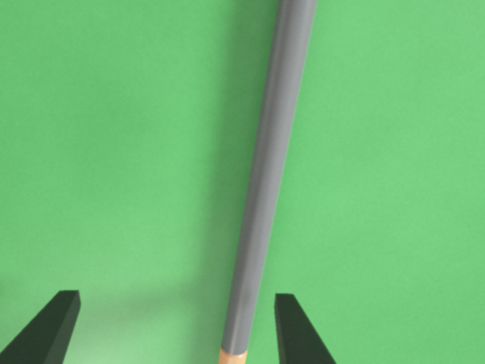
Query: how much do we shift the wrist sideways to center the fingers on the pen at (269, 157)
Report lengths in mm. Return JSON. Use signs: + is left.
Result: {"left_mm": -20}
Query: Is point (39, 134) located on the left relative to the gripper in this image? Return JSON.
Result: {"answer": true}
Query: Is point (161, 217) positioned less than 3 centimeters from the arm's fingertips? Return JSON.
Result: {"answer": true}
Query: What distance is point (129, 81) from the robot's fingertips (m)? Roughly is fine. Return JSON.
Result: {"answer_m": 0.05}
